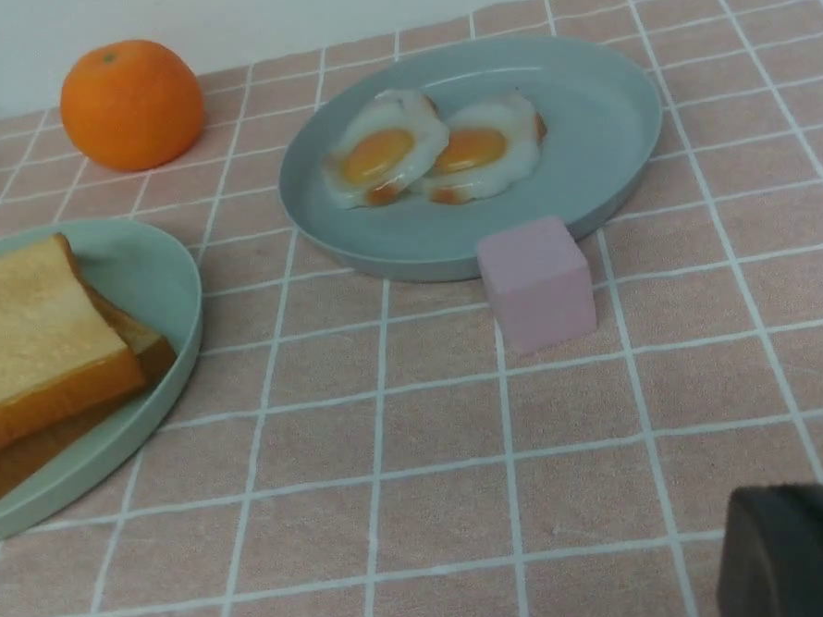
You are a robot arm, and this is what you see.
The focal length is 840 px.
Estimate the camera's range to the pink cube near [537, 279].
Approximately 29.9 cm.
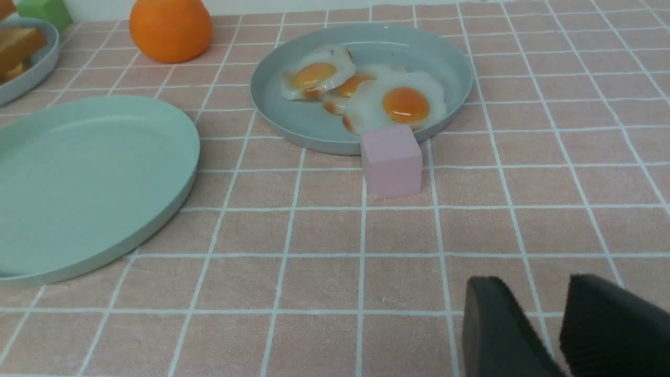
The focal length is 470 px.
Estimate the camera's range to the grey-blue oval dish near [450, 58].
Approximately 42.5 cm.
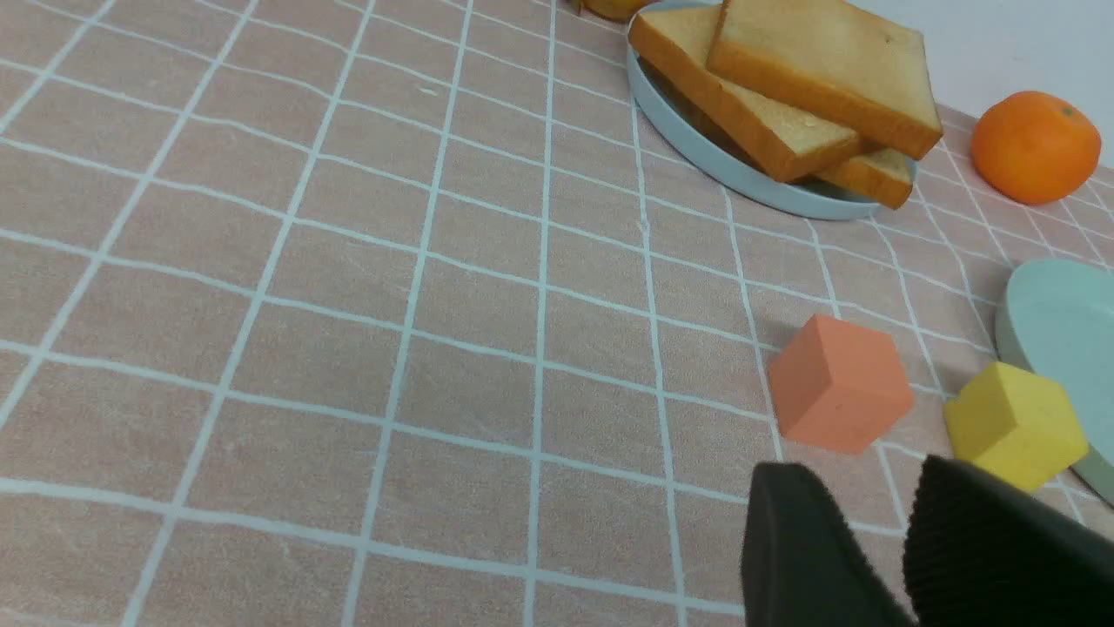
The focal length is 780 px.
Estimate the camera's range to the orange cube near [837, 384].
Approximately 28.2 cm.
